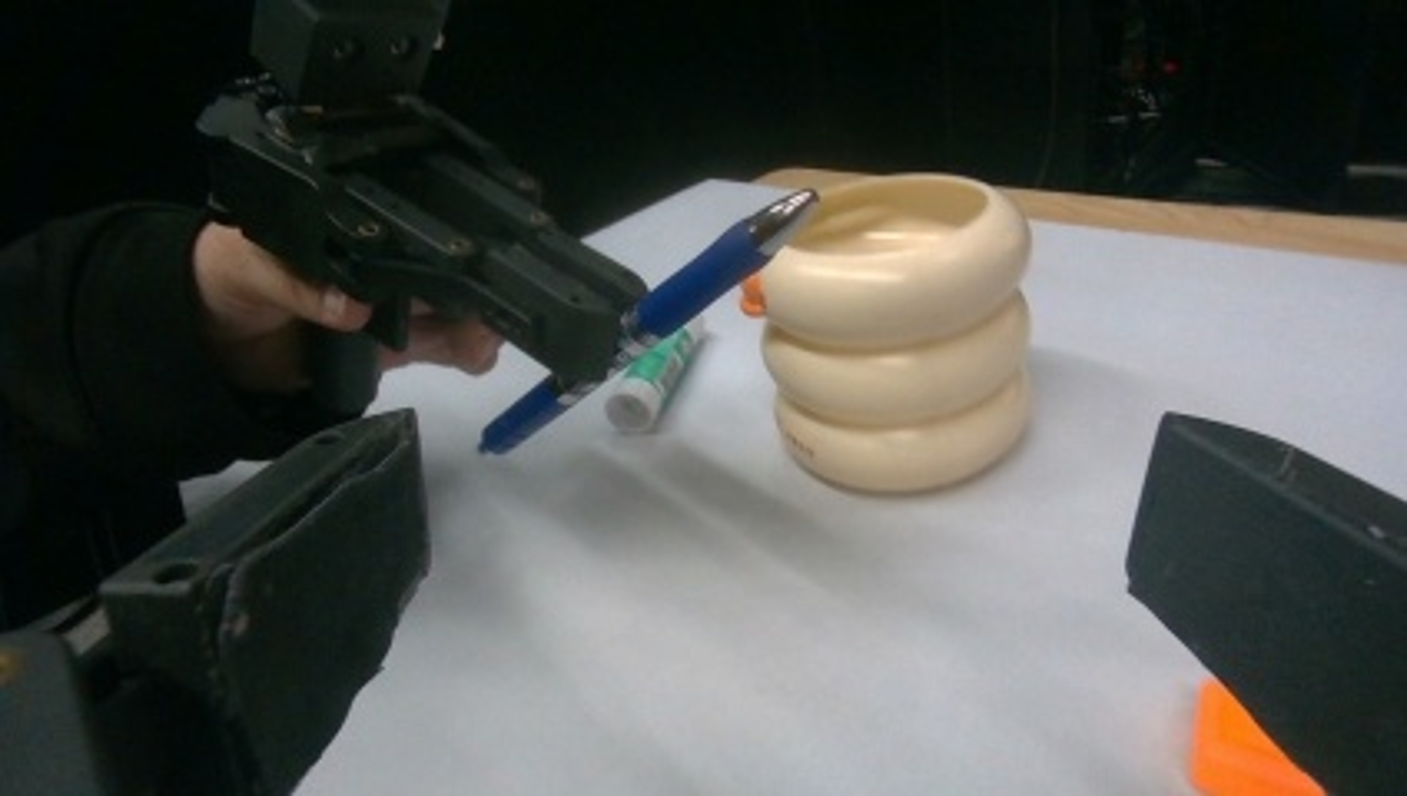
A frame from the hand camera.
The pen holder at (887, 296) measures 3.7 inches across.
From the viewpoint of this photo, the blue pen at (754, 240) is 6.2 inches away.
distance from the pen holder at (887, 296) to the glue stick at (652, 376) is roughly 6.2 inches
